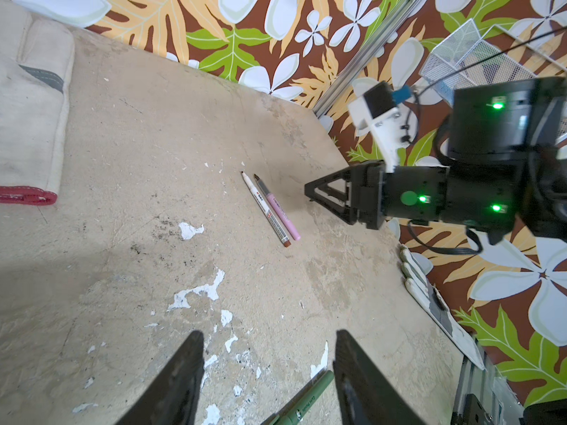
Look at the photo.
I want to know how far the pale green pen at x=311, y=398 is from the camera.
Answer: Depth: 249 millimetres.
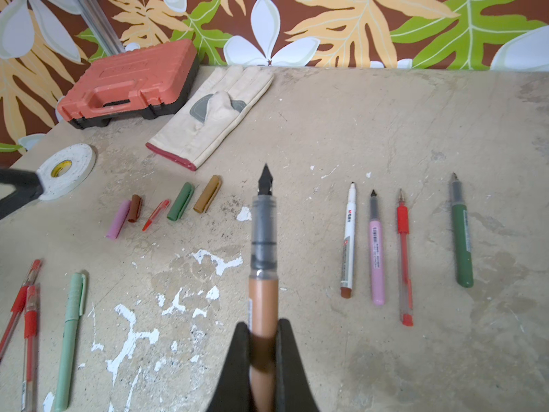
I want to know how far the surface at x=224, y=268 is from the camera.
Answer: Depth: 265 millimetres.
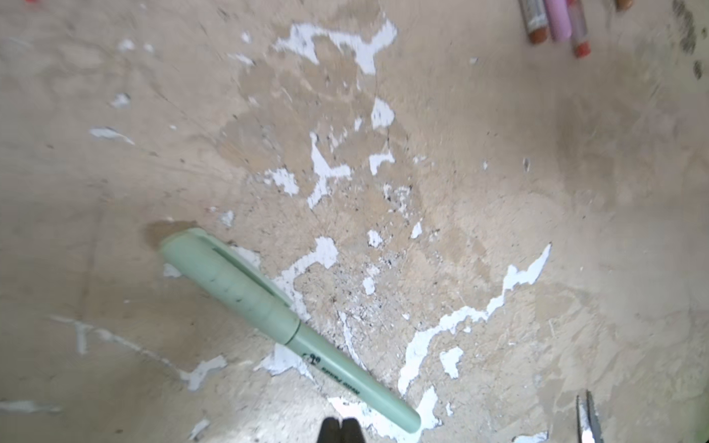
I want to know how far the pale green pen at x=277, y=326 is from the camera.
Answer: Depth: 137 millimetres.
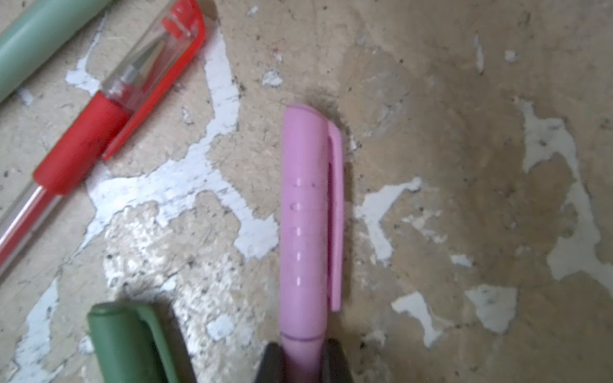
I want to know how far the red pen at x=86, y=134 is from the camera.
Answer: Depth: 91 millimetres.
